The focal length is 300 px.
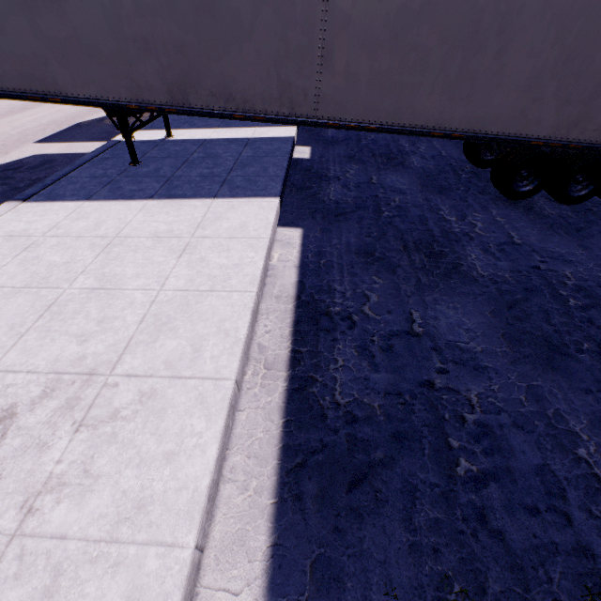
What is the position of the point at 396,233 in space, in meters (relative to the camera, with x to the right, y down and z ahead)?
(1.89, -1.32, 5.90)

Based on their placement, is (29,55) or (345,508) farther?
(29,55)

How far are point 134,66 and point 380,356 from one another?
696 cm

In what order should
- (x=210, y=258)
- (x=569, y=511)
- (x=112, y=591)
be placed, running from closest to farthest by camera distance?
(x=112, y=591) → (x=569, y=511) → (x=210, y=258)

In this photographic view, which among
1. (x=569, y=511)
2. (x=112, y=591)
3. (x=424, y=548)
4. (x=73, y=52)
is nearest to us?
(x=112, y=591)

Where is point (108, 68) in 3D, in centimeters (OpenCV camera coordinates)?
(-371, -449, 580)

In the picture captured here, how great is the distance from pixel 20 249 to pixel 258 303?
3.94 meters

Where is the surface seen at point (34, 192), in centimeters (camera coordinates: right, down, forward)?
(-545, -222, 615)

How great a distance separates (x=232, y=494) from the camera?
103 inches

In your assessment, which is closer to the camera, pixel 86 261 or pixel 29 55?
pixel 86 261

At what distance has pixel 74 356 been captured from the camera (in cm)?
312

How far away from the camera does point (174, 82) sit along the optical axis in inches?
232

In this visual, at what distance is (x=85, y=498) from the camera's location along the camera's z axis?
2.18 m

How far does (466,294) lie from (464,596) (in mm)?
3614

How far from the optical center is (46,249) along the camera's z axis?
182 inches

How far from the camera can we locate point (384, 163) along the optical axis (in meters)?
8.67

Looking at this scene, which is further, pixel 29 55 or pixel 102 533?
pixel 29 55

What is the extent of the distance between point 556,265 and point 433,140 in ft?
23.8

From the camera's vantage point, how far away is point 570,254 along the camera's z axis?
5.61m

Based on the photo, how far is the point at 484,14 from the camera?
5004 mm

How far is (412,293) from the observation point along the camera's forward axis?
4629 mm

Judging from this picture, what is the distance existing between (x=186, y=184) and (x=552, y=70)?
722 centimetres

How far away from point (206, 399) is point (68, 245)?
3814 millimetres
